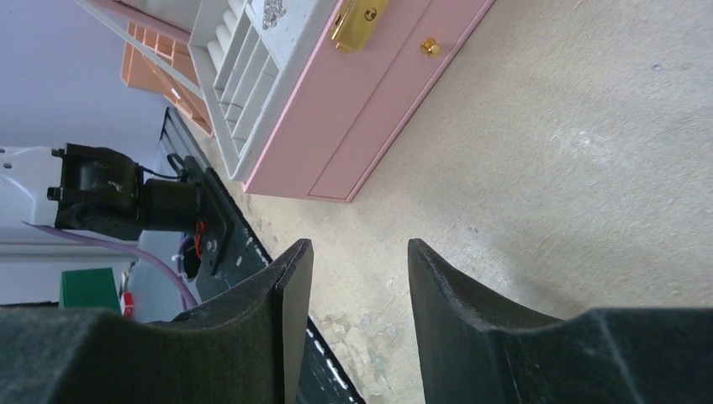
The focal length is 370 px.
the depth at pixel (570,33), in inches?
~6.1in
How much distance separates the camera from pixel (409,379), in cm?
~20.6cm
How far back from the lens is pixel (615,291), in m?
~0.136m
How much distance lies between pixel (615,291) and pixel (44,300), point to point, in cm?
~104.3cm
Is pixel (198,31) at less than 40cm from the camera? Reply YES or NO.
YES
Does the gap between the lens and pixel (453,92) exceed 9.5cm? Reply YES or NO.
YES
